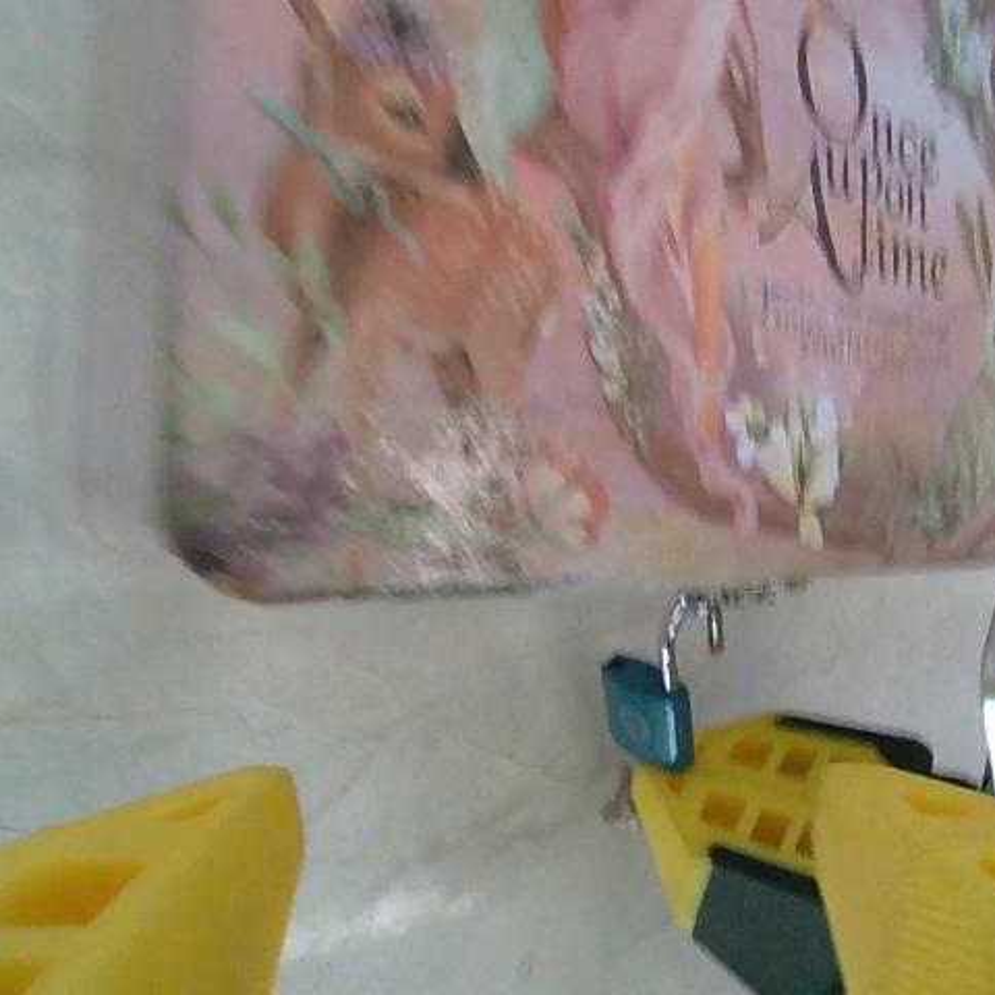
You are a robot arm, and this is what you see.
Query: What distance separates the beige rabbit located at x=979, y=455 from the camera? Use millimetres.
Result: That's 213 mm.
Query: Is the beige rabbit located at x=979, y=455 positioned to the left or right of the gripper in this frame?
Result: Going by the photo, right.
